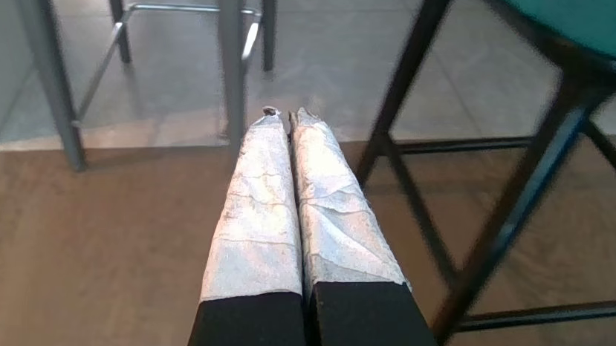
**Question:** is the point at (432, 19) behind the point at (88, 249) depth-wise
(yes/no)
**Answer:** No.

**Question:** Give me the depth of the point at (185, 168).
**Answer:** 40.0 inches.

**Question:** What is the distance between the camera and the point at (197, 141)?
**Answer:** 42.2 inches.

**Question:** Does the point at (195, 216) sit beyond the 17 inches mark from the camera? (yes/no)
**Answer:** Yes.

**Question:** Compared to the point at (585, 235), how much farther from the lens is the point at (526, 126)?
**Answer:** 8.4 inches.

